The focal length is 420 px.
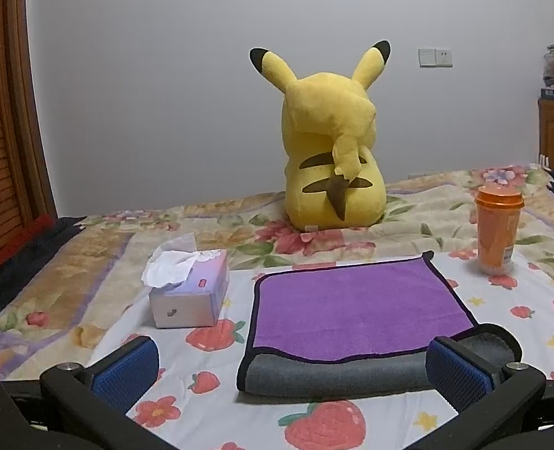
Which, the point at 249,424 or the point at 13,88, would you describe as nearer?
the point at 249,424

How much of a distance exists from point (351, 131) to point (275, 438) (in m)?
0.661

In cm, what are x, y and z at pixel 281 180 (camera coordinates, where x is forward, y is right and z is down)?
(196.1, 2.1, -21.1)

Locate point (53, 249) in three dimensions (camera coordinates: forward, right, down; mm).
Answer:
(878, -525, 52)

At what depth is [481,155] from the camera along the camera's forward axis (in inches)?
75.33

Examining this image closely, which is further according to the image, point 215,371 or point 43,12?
point 43,12

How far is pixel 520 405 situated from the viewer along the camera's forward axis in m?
0.071

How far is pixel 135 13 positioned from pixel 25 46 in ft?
1.964

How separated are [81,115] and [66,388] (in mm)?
2078

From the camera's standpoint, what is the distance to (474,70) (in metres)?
1.781

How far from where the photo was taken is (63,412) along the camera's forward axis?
7.6 cm

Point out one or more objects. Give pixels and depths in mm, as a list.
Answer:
- yellow plush toy [331,158]: 910 mm
- purple towel [356,307]: 567 mm
- orange cup [497,228]: 583 mm
- tissue box [190,290]: 551 mm

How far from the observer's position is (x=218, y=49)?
177.2 cm

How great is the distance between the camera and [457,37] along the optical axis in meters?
1.734

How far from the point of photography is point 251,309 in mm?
597

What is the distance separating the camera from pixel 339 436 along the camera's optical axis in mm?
347

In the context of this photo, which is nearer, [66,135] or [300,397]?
[300,397]

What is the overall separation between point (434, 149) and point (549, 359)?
1.677 metres
